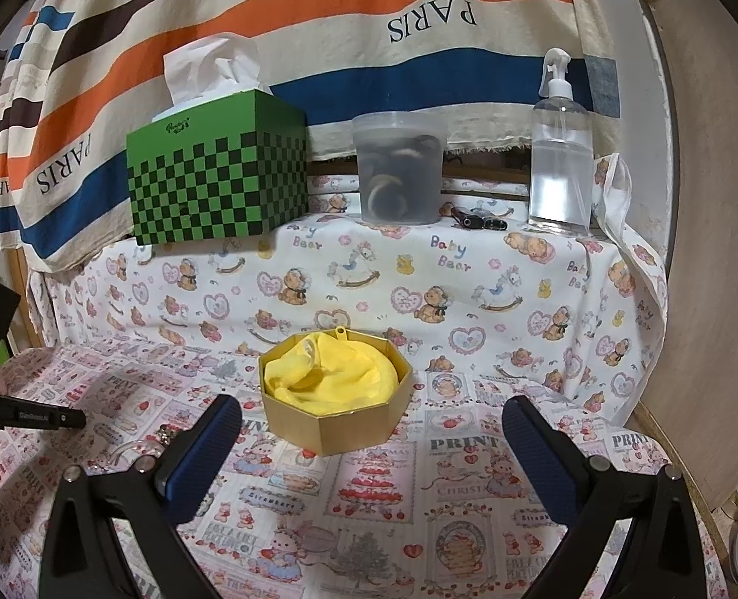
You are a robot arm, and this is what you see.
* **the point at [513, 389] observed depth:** 27.2 cm
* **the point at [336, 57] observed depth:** 27.2 cm
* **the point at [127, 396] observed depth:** 23.3 cm
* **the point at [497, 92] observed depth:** 25.1 cm
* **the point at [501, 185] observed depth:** 32.6 cm
